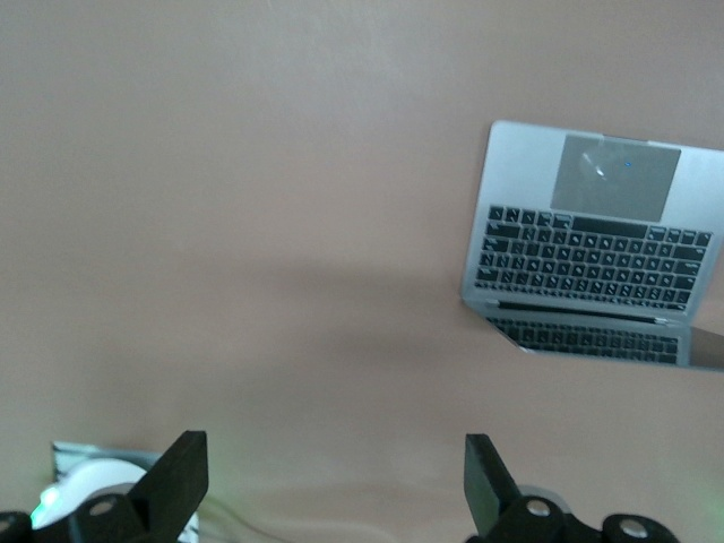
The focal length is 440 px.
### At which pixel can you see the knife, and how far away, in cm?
Not in frame.

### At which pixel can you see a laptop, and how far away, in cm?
x=591, y=243, 51.9 cm

